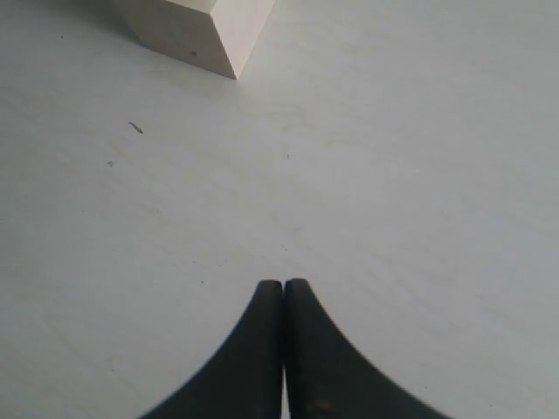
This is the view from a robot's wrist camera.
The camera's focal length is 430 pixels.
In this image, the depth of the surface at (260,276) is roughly 11in.
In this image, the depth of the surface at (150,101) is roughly 13in.
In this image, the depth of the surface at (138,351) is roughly 11in.
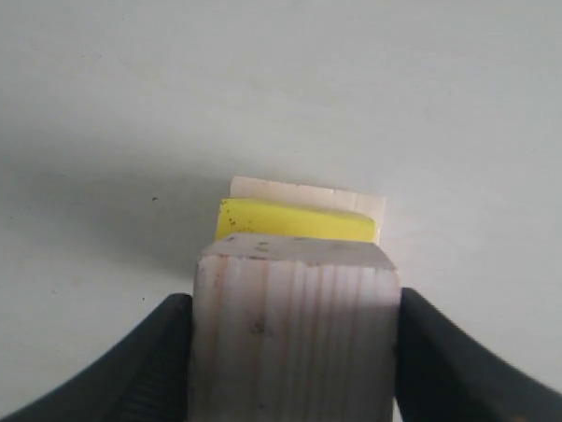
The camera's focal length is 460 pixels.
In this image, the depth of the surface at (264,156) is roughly 12in.
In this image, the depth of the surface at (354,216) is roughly 8in.
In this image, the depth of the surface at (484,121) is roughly 12in.
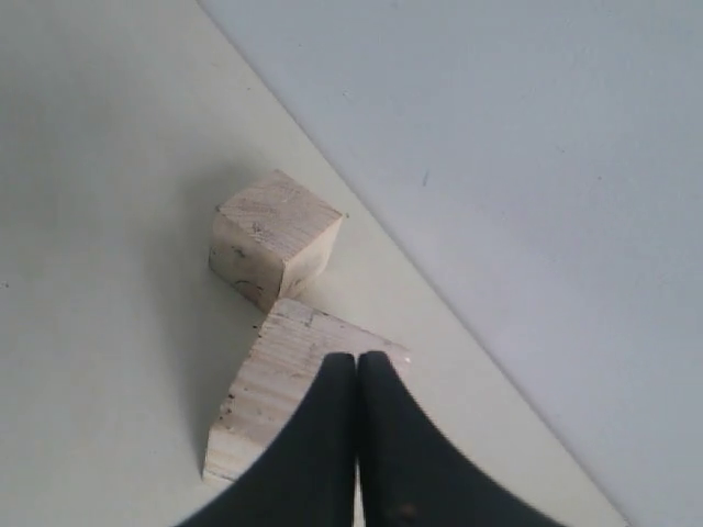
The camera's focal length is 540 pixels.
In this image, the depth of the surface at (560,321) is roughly 8in.
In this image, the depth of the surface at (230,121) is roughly 12in.
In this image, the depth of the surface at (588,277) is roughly 8in.
